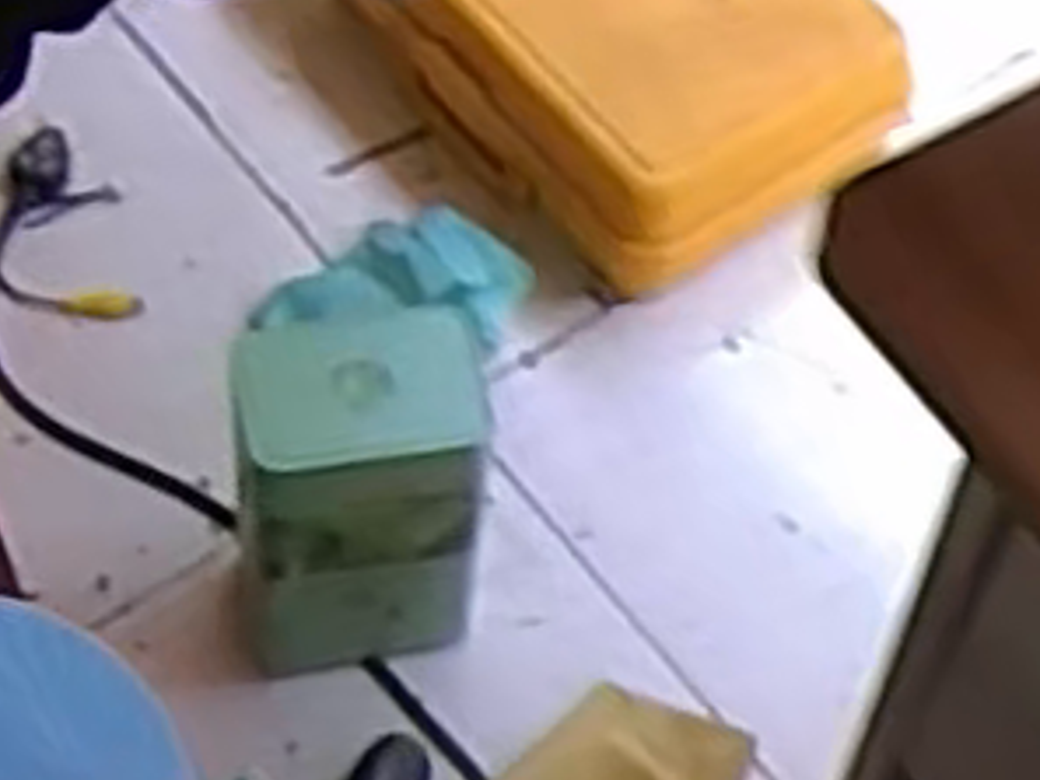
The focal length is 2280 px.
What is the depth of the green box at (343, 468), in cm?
104.6
